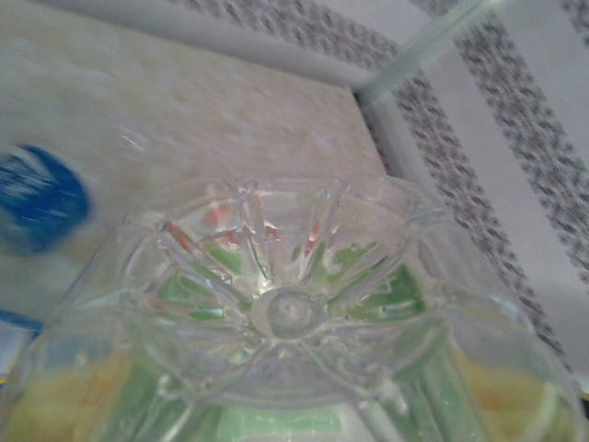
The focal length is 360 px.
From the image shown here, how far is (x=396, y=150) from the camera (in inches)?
27.68

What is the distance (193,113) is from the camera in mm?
407

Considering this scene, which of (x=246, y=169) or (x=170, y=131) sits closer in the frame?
(x=170, y=131)

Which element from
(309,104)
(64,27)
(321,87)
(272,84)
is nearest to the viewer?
(64,27)

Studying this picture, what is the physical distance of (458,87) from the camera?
60.9 centimetres

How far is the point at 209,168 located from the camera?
0.391 m

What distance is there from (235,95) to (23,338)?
361 millimetres

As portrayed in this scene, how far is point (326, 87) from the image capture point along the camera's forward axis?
2.035ft

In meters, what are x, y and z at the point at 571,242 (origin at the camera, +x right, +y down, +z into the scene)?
(0.409, 0.027, 0.516)

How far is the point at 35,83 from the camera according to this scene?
1.007 ft

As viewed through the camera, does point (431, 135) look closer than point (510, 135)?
No

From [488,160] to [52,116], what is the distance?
0.598m

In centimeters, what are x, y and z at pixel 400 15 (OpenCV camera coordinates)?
(17.5, -32.5, 55.8)

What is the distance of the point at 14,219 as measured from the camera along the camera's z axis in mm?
210

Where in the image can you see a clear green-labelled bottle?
[294,313]

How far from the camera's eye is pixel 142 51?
15.57 inches

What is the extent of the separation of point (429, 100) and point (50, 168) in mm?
613

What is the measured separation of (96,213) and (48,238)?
6.8 cm
